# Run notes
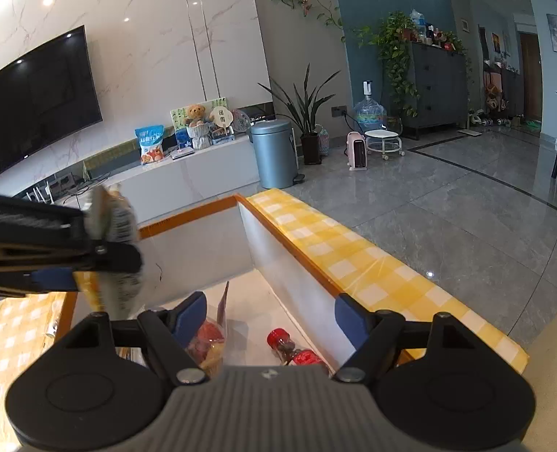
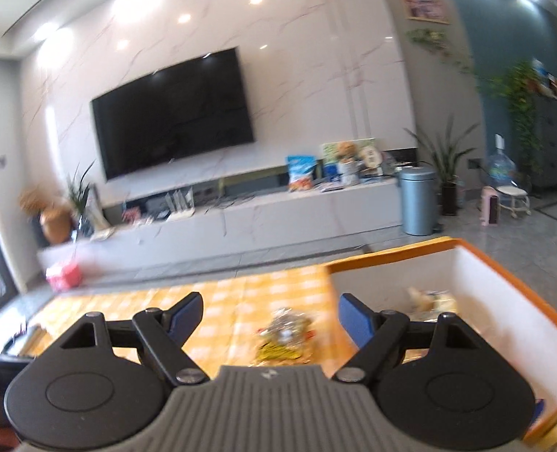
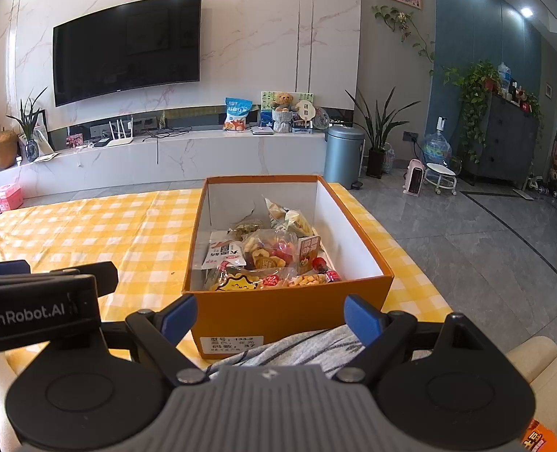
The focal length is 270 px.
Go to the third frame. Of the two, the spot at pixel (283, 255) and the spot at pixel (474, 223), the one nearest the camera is the spot at pixel (283, 255).
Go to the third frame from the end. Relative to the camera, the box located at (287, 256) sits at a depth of 0.23 meters.
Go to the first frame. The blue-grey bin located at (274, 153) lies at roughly 1.51 meters from the camera.
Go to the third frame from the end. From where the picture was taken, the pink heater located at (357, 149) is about 1.61 meters away.
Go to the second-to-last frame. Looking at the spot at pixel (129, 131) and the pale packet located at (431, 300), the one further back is the spot at pixel (129, 131).
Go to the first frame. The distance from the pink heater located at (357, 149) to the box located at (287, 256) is 1.54 meters.
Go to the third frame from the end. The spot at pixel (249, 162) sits 1.66 meters from the camera.
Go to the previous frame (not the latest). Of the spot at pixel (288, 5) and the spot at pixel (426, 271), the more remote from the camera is the spot at pixel (288, 5).
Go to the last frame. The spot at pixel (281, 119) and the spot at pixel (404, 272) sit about 1.59 meters from each other.
